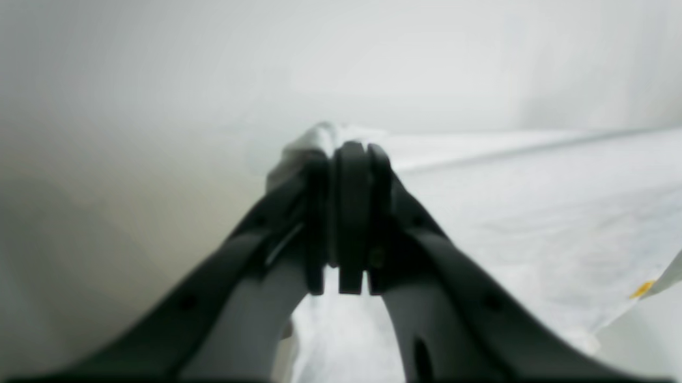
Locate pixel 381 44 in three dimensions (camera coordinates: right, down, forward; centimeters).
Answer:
(4.7, -17.2, 41.1)

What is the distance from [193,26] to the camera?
1.222 feet

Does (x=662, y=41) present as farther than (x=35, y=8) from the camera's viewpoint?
Yes

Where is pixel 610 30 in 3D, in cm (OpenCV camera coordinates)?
(34.7, -20.8, 44.6)

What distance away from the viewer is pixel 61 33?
35.6cm

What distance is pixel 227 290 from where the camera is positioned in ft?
0.213

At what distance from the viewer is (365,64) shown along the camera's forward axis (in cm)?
41.8

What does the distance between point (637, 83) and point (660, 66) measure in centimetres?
3.7

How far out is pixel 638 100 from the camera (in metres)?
0.504

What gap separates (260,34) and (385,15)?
0.141 m

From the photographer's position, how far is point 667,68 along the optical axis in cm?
48.5

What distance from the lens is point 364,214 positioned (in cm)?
9.6

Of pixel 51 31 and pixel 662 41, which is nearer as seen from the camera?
pixel 51 31

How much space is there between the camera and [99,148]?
16.23 inches

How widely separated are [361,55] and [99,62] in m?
0.284

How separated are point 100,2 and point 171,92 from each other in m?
0.104

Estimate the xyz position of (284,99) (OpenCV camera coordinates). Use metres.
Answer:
(-0.066, -0.110, 0.421)

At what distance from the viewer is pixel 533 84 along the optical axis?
0.464 m

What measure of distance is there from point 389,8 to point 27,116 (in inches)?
16.45

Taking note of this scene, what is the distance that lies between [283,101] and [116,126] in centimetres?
19.1
